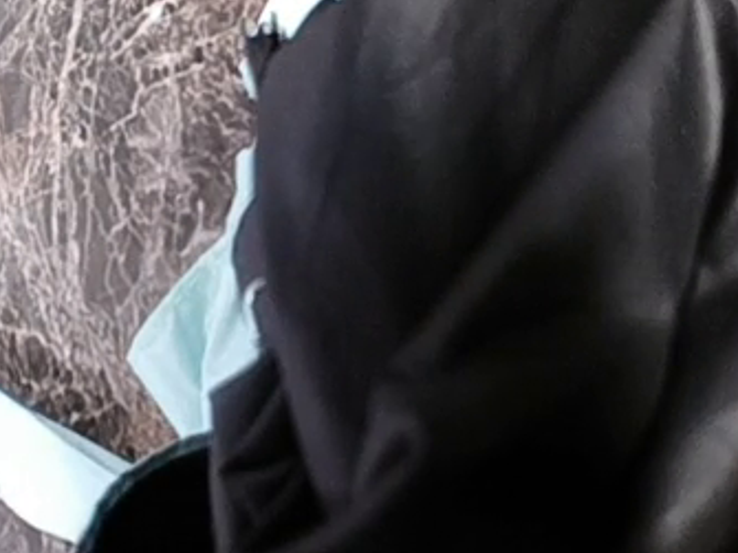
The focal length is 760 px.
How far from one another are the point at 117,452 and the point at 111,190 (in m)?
0.043

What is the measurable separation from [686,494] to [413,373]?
2.7 centimetres

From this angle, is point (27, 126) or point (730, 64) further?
point (27, 126)

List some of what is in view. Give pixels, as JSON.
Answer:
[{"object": "umbrella", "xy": [532, 358]}]

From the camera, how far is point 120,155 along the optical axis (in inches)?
4.69

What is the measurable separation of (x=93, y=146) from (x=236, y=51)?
0.100 ft

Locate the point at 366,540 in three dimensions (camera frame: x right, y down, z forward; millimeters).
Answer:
(-1, 23, 63)

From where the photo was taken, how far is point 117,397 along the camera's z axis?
120 mm

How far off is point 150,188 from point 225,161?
0.014m

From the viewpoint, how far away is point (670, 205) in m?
0.067

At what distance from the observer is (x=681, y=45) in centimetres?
6.9

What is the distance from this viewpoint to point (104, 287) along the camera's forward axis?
12.1cm

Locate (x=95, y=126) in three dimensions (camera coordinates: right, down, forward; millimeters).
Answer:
(-46, -25, 121)

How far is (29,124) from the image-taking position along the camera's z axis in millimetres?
126

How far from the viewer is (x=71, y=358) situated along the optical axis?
0.406 feet

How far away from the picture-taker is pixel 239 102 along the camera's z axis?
111 millimetres
